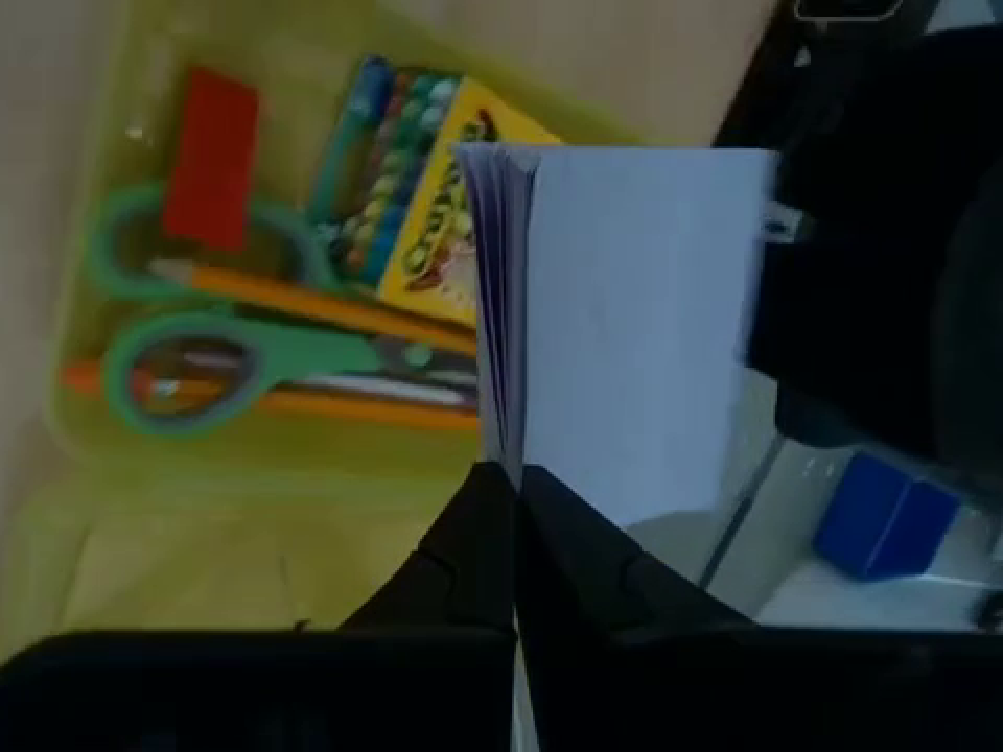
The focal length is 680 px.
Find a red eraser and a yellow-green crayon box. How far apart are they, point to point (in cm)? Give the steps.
Red eraser: at (218, 136), depth ≈ 19.5 cm
Yellow-green crayon box: at (431, 274), depth ≈ 23.1 cm
Offset across the image ≈ 7.0 cm
Depth offset = 23.1 - 19.5 = 3.6 cm
Total distance = √(offset across the image² + depth offset²) = √(7.0² + 3.6²) = 7.9 cm
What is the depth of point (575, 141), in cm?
26.7
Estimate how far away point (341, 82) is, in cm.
21.2
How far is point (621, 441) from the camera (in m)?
0.133
